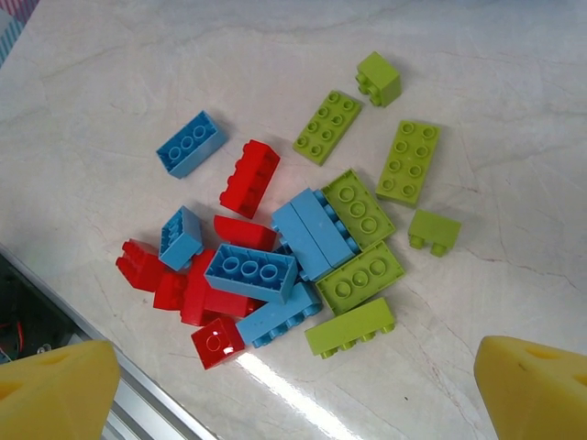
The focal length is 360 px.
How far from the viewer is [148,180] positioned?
38.1cm

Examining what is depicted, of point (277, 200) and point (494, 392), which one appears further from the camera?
point (277, 200)

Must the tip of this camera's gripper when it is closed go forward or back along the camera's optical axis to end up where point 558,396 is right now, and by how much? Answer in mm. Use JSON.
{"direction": "back", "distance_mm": 27}

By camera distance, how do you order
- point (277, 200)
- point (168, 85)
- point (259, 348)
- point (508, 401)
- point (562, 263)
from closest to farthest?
1. point (508, 401)
2. point (562, 263)
3. point (259, 348)
4. point (277, 200)
5. point (168, 85)

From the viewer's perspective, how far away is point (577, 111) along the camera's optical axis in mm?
266

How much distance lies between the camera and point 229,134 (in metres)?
0.360

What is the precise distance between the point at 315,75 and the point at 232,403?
305 mm

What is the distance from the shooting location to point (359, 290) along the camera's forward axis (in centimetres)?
28.2

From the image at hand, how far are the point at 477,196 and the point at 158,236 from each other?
292mm

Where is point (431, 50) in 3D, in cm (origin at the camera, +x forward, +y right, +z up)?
(31.1, 12.4, 14.9)

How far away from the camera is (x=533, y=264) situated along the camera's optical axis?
255mm

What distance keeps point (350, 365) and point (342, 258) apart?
8.6 centimetres

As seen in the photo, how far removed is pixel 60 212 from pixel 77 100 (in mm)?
142

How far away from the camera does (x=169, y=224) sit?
0.342 meters

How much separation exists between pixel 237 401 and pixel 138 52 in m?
0.398

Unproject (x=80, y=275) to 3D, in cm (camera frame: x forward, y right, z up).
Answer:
(38.5, -22.5, -5.8)

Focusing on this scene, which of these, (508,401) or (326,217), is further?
(326,217)

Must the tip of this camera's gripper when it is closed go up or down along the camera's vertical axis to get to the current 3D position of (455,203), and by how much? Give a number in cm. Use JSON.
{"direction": "up", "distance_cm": 4.9}

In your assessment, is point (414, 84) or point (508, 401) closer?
point (508, 401)

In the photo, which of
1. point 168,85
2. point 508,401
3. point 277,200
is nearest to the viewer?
point 508,401

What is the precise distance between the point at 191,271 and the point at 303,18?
10.67 inches

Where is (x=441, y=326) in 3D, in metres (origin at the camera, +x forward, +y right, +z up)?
(0.266, 0.113, -0.078)

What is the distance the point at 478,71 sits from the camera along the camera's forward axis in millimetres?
295

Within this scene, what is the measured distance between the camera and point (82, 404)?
7.9cm

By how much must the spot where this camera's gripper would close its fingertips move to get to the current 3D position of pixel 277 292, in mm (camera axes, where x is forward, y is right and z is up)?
(159, -10, -15)

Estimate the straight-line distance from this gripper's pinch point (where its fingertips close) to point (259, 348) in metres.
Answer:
0.227

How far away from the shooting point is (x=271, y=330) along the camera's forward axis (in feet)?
0.901
